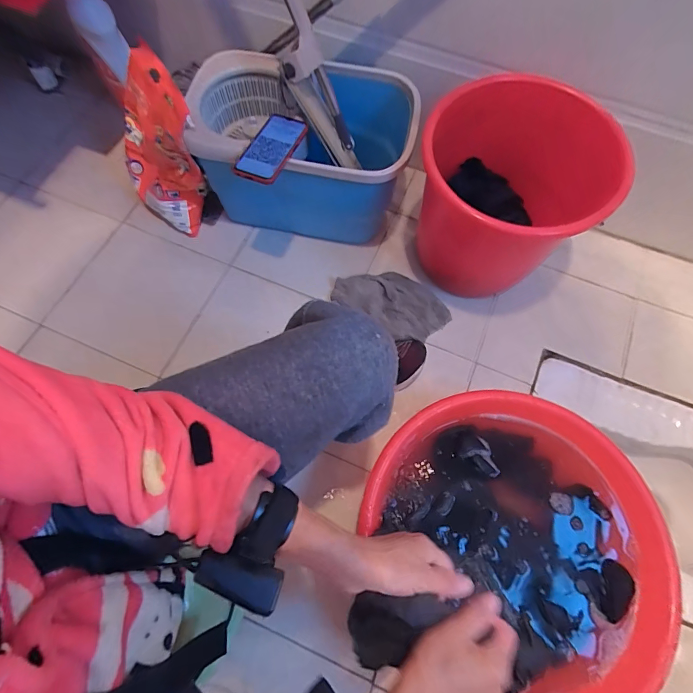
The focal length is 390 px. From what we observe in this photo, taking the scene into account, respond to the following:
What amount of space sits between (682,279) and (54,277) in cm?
155.6

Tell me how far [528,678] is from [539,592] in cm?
11.3

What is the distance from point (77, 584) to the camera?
0.295 meters

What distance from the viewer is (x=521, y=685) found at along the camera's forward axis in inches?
21.82

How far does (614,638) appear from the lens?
583 millimetres

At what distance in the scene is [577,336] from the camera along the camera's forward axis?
2.866ft

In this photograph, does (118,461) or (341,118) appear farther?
(341,118)

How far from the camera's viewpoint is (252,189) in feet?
2.754

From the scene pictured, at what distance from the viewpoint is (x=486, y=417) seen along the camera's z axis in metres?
0.712

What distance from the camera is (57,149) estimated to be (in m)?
1.005

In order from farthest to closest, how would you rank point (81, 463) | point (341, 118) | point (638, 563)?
point (341, 118) → point (638, 563) → point (81, 463)

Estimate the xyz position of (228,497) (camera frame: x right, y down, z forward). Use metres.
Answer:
(-0.087, 0.111, 0.291)

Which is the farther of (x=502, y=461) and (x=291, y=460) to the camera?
(x=502, y=461)

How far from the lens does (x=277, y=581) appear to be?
322mm

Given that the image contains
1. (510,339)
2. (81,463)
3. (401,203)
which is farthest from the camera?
(401,203)

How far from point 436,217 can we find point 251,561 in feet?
2.255

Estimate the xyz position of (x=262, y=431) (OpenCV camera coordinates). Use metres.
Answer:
(-0.074, 0.075, 0.347)

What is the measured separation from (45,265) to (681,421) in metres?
1.532

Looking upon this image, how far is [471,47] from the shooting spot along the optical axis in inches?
32.10

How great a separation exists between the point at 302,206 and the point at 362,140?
0.740ft

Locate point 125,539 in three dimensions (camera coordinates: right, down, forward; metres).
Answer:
(-0.210, 0.183, 0.374)

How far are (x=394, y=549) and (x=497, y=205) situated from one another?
78.8 centimetres

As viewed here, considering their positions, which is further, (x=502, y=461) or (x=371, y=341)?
(x=502, y=461)
